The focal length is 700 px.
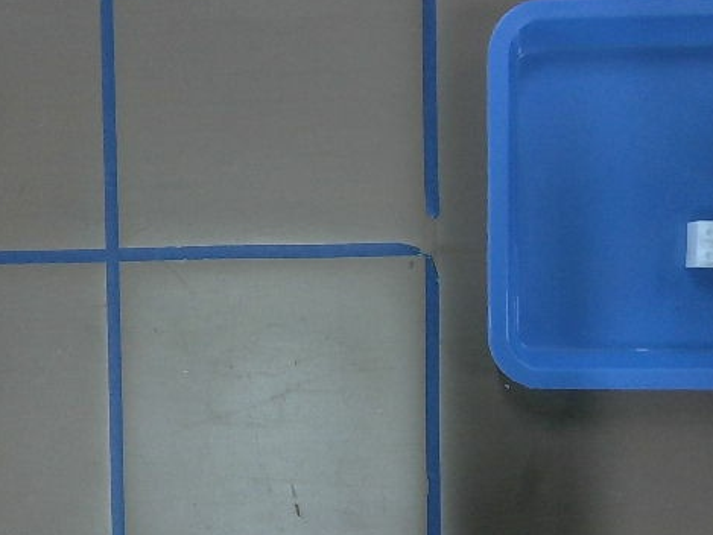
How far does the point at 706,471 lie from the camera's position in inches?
19.76

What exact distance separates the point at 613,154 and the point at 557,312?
0.121m

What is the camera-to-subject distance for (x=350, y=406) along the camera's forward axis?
523 mm

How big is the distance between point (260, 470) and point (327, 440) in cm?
5.6

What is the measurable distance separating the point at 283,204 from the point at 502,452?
24.5 centimetres

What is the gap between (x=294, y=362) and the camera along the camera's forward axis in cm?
52.7

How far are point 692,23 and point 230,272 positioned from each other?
369mm

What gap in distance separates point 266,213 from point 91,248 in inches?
5.40

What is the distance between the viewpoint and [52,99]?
0.544 meters

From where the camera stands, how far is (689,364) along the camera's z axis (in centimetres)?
48.2

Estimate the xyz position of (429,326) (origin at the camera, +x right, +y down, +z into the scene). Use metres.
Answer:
(0.054, 0.043, 0.519)

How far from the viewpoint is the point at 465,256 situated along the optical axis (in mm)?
518

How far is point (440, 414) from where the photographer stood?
1.699 ft

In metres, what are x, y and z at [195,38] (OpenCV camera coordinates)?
(-0.120, -0.171, 0.536)

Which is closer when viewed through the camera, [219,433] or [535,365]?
[535,365]

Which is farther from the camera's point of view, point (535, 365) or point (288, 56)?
point (288, 56)

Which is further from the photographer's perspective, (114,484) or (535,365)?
(114,484)

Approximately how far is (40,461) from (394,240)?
32.1cm

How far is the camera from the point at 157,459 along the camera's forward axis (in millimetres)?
533

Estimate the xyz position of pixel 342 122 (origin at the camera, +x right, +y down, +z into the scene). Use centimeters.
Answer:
(-1.0, -10.7, 52.7)

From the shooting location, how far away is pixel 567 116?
20.21 inches
